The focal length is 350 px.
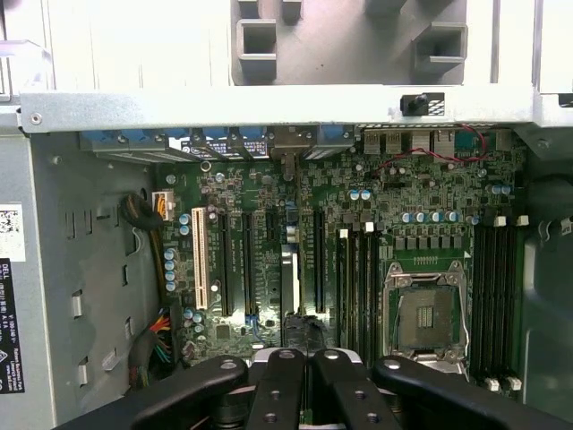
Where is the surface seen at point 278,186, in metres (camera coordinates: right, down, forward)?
(-0.006, -0.028, 0.305)

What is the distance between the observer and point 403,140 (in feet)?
0.95

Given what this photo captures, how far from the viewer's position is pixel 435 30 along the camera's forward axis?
27.4cm

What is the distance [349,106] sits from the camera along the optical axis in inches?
6.02

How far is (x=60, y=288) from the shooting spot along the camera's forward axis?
175mm

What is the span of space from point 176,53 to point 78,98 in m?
0.19

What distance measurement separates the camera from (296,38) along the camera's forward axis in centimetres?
30.6

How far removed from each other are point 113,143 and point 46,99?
1.77 inches

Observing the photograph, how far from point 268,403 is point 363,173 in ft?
0.82

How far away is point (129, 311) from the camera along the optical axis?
0.25 m

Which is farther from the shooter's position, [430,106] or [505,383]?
[505,383]

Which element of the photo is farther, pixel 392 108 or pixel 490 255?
pixel 490 255

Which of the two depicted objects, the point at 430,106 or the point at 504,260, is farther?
the point at 504,260

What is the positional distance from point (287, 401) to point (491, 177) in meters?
0.30

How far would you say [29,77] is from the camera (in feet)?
0.99

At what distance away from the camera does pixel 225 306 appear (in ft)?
1.01

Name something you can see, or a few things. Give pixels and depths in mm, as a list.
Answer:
- gpu [288, 283]: 240 mm

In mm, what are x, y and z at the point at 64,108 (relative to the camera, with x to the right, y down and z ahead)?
(-94, -47, 148)
